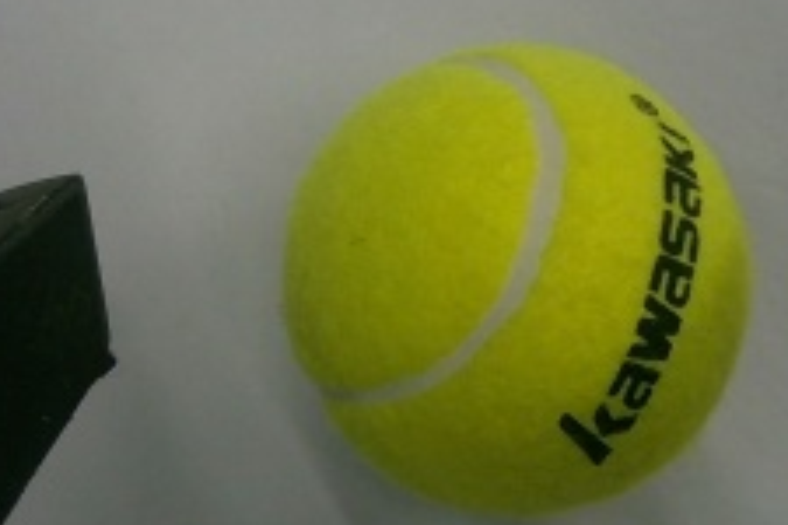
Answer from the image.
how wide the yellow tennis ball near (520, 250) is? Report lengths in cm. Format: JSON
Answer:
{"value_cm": 6}
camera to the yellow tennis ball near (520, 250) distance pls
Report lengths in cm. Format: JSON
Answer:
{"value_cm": 8}
